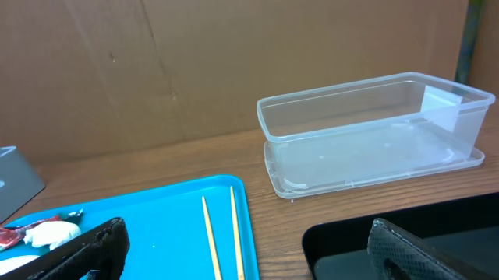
Which side of the white tissue wad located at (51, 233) do I nudge, left or right, so it ends up farther from the middle of the image? Answer: right
Which border of the image, left or right, is nearer to the white tissue wad? Answer: left
If a pan meant to centre the black tray located at (456, 224) went the wrong way, which edge of the view would the black tray located at (456, 224) drift toward, left or right? Answer: right
